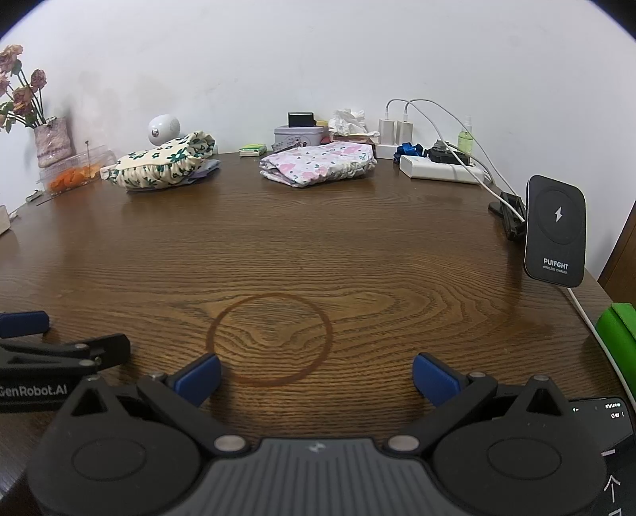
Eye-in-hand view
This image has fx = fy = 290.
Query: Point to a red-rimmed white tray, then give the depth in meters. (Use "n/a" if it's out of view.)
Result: n/a
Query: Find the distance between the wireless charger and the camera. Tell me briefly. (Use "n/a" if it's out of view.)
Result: Estimated at 0.18 m.
